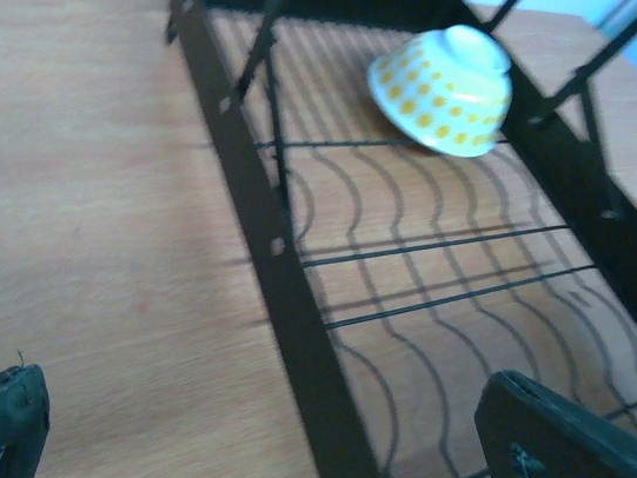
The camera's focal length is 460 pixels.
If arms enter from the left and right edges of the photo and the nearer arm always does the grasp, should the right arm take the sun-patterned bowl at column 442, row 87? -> yes
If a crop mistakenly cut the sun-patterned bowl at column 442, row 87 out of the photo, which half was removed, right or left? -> right
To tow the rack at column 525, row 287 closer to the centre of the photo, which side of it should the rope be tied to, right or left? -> left
